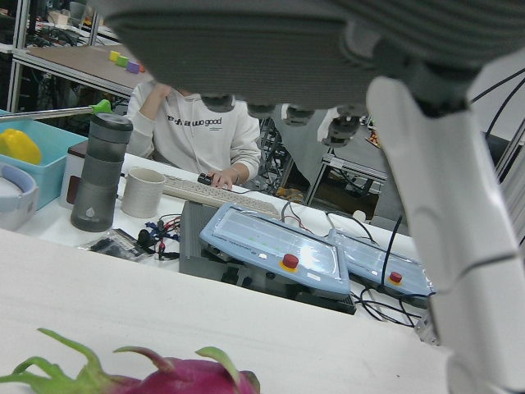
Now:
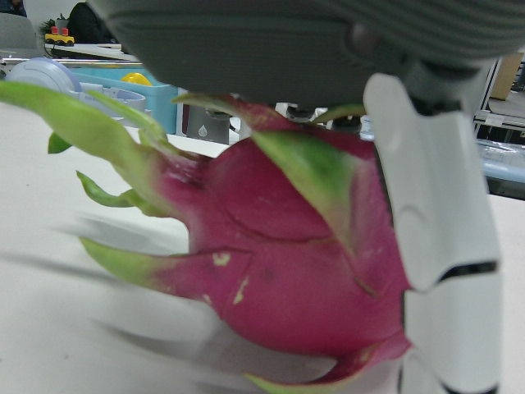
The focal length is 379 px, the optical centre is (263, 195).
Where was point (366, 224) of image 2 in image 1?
out of view
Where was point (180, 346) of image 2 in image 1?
out of view
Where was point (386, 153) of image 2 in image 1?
on the gripper
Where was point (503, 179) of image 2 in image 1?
[315, 287]
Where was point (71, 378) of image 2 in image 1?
out of view
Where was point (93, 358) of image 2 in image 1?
out of view
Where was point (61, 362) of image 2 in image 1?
out of view
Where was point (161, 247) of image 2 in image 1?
out of view
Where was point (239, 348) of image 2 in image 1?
out of view
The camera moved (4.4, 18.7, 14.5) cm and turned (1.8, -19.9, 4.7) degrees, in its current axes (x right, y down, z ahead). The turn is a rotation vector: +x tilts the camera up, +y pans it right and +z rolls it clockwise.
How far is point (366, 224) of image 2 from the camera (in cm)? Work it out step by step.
Match in image 1: out of view, so can't triangulate
Depth ≈ 11.5 cm
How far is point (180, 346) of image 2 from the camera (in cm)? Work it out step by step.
Match in image 1: out of view, so can't triangulate
Depth ≈ 16.6 cm
